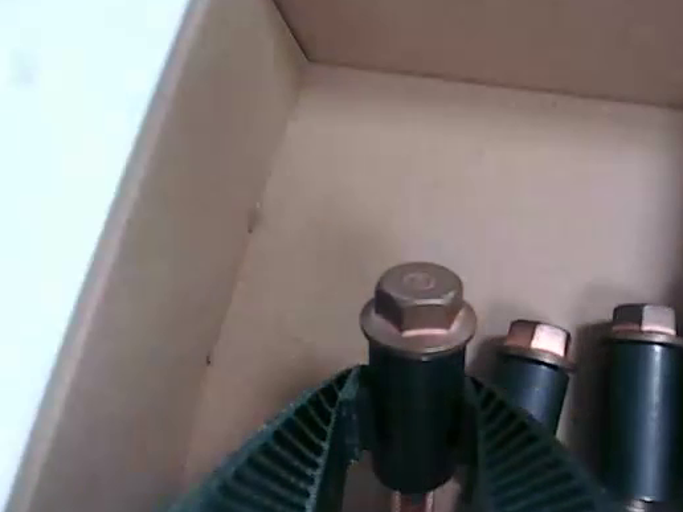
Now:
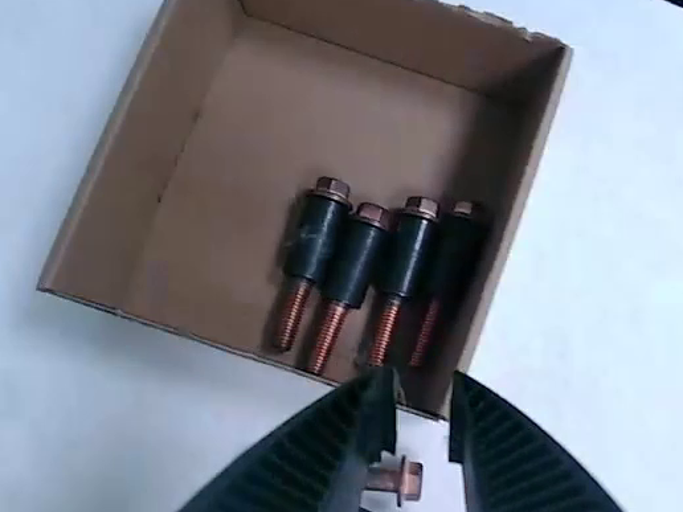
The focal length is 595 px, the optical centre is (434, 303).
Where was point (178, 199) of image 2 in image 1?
[236, 354]
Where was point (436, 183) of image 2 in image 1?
[655, 270]
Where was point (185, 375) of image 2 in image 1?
out of view
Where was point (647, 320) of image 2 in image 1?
out of view
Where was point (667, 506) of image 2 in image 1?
out of view
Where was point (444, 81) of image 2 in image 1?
[634, 103]
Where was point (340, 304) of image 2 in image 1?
out of view
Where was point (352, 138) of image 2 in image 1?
[498, 217]
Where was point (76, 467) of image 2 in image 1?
out of view
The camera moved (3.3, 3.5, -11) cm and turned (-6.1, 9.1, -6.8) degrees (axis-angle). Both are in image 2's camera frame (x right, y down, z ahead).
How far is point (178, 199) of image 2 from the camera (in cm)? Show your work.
In image 1: (236, 354)
Lens distortion: small
With the camera's turn undone = (236, 354) rotated by (6.1, -9.1, 6.8) degrees = (123, 261)
Shift in y = 261 - 199 = 62 px
Pixels from centre = 261 - 303 = -42 px
Depth = (focal length * move down - pixels from centre * move ahead) / shift = (595 * 3.5 - (-42) * (-11)) / 62 = (2082.5 - 462) / 62 = 1620.5 / 62 = 26.1 cm
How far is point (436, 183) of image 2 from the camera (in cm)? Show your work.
In image 1: (655, 270)
Lens distortion: small
With the camera's turn undone = (655, 270) rotated by (6.1, -9.1, 6.8) degrees = (560, 229)
Shift in x = 560 - 436 = 124 px
Pixels from centre = 560 - 434 = 126 px
Depth = (focal length * move right - pixels from centre * move ahead) / shift = (595 * 3.3 - 126 * (-11)) / 124 = (1963.5 - (-1386)) / 124 = 3349.5 / 124 = 27.0 cm
